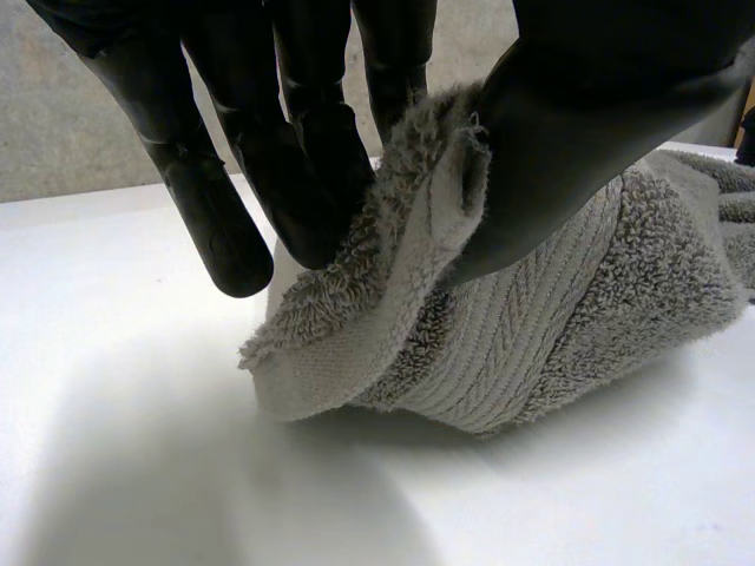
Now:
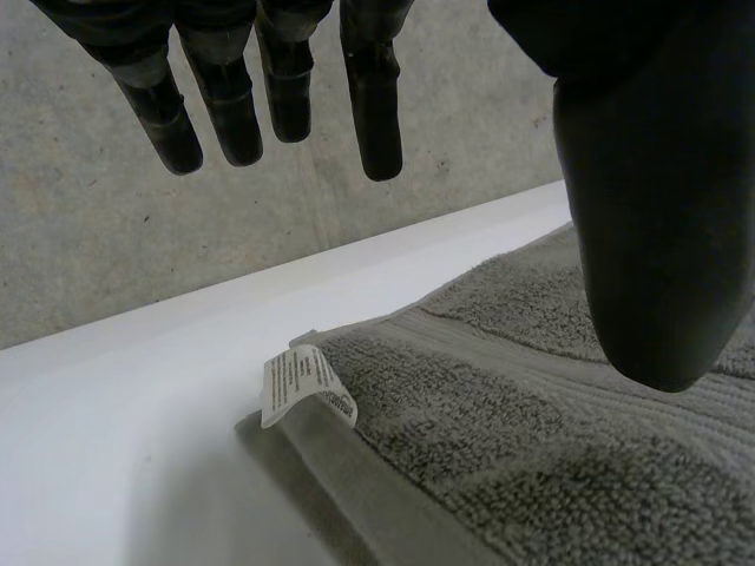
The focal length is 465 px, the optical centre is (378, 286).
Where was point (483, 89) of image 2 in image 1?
[466, 41]
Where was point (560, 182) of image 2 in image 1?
hidden
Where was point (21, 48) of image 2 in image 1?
out of view
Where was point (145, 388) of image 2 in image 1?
[143, 245]
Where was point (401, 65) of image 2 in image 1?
hidden
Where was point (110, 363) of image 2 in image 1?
[108, 225]
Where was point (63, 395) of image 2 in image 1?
[71, 242]
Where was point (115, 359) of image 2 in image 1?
[111, 222]
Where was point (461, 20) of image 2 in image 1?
out of view
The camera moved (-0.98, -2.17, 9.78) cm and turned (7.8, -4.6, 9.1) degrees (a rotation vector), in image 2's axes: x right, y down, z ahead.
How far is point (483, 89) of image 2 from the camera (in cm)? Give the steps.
Same point in image 1: (466, 41)
Lens distortion: small
Without the rotation = (466, 41) rotated by (-7.8, 4.6, -9.1) degrees = (465, 101)
Shift in x = 465 - 483 = -18 px
Pixels from centre = 465 - 378 = 87 px
Depth = (focal length * move right - pixels from centre * move ahead) / shift = (465 * (-0.98) - 87 * 9.78) / (-18) = (-455.7 - 850.86) / (-18) = -1306.56 / (-18) = 72.6 cm
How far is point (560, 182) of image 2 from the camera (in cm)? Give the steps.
Same point in image 1: hidden, so can't triangulate
Depth ~ 80.5 cm
